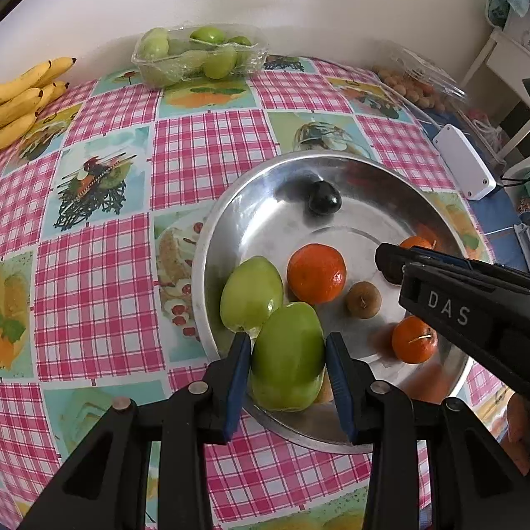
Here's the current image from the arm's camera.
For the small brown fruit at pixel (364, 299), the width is 2.6 cm.
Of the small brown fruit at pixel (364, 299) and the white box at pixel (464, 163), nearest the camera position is the small brown fruit.
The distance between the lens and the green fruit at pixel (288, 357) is 10.7 cm.
